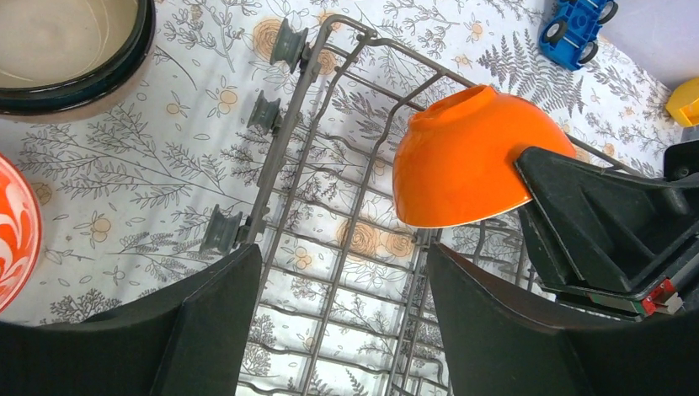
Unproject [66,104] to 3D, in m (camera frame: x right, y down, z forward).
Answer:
(-0.151, -0.050, 0.192)

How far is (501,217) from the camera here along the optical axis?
36.7cm

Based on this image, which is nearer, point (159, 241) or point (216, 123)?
point (159, 241)

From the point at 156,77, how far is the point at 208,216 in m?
0.113

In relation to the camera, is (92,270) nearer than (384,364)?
Yes

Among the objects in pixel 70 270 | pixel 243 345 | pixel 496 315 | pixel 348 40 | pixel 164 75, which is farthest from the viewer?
pixel 348 40

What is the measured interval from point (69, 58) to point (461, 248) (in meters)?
0.340

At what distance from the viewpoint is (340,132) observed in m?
0.319

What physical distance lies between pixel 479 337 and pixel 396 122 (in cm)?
26.9

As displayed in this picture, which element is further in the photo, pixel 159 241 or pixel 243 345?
pixel 159 241

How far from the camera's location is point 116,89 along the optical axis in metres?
0.206

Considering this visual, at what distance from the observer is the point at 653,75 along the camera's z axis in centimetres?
48.5

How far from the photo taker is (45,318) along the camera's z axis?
23.3 centimetres

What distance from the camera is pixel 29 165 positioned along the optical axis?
240 mm

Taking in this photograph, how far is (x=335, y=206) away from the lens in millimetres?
309

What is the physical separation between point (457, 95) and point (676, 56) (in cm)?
44.0

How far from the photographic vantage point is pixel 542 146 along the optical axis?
0.623 ft

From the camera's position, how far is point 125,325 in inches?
2.46

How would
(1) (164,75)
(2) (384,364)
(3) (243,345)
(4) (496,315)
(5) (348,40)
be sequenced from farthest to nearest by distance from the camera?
(5) (348,40) → (2) (384,364) → (1) (164,75) → (3) (243,345) → (4) (496,315)

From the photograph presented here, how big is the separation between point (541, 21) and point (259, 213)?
41.4cm

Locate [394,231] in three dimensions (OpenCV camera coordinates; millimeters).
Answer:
(39, 29, 317)

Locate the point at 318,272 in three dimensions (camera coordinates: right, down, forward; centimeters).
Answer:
(-2.5, 6.1, 29.8)

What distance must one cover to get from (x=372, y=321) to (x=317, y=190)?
12.1 cm
